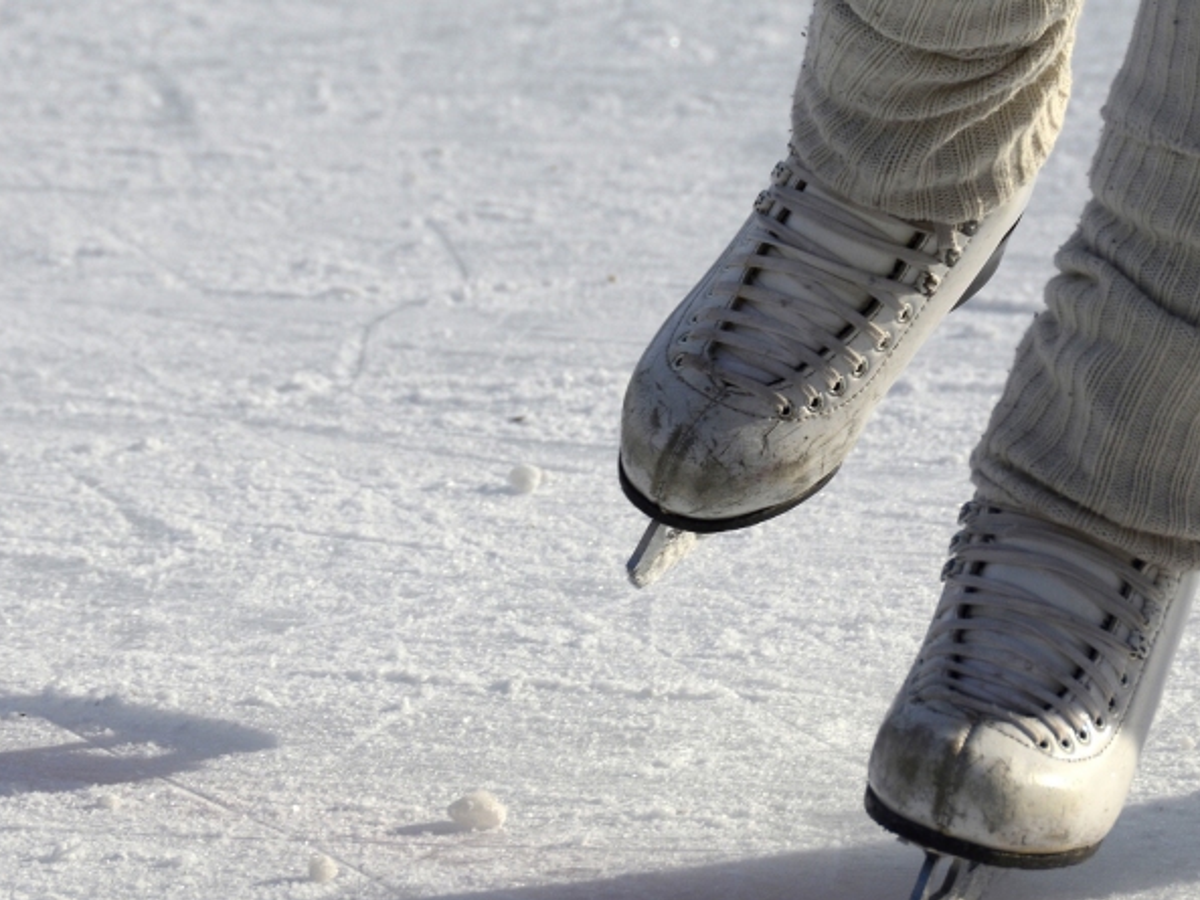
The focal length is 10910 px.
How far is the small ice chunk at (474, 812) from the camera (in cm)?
409.9
